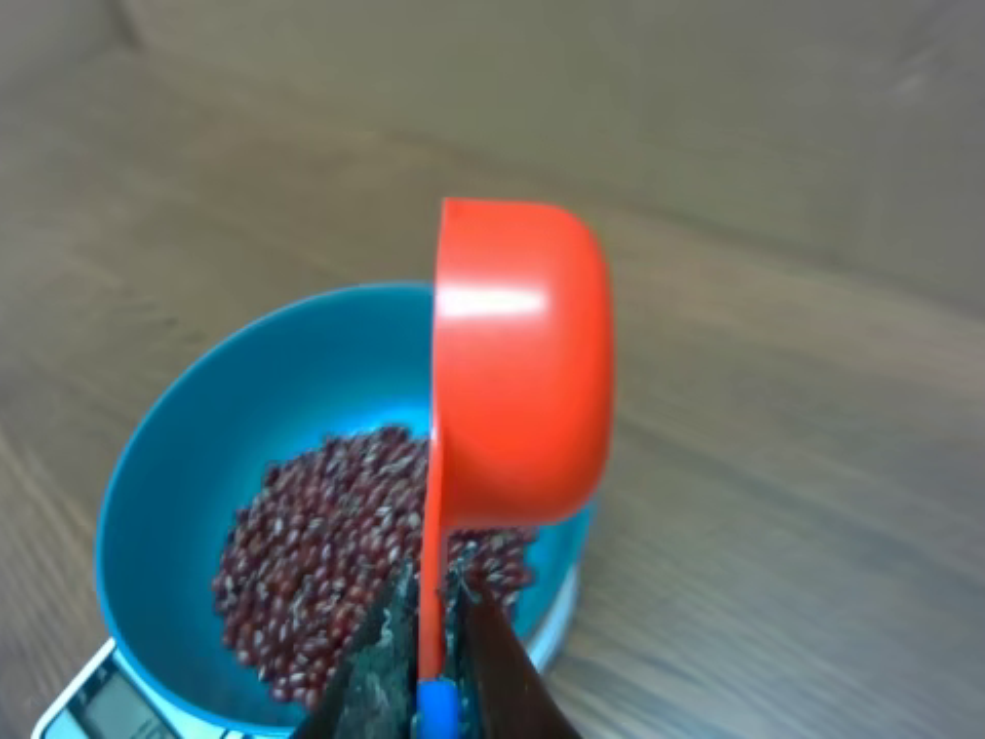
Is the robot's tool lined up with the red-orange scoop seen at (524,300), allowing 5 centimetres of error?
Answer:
Yes
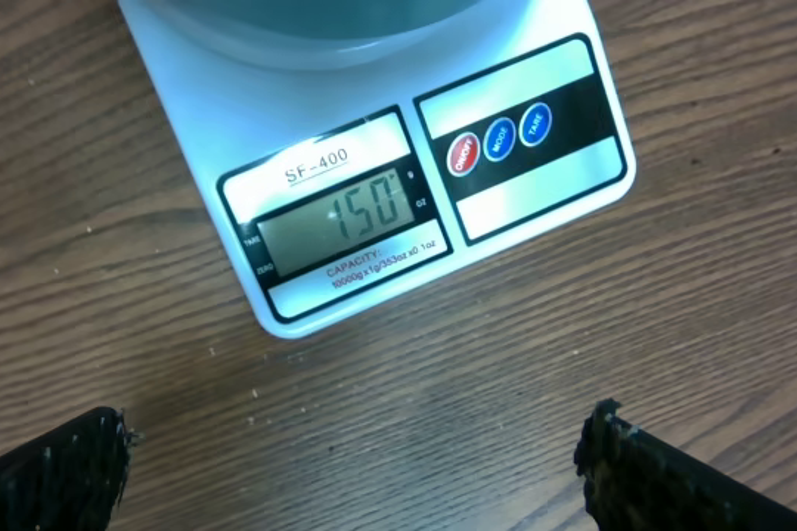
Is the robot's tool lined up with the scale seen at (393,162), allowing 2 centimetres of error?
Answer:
No
